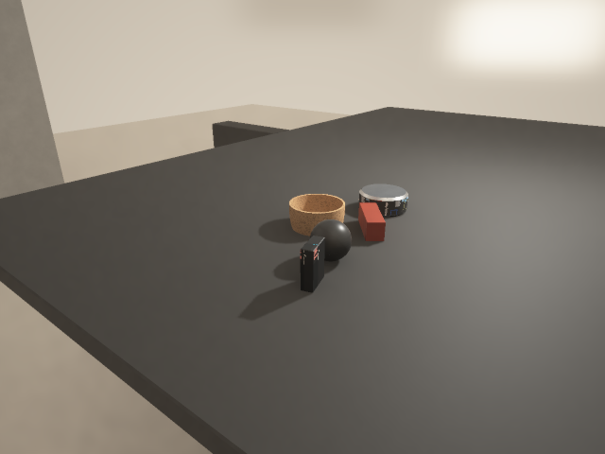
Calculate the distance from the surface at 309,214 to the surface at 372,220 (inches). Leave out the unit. 4
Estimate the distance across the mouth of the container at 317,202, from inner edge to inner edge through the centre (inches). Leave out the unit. 3
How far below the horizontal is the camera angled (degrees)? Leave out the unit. 24
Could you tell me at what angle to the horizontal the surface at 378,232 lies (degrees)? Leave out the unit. 90
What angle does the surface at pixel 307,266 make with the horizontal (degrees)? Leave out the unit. 90
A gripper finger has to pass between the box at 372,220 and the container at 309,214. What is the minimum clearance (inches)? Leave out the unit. 1
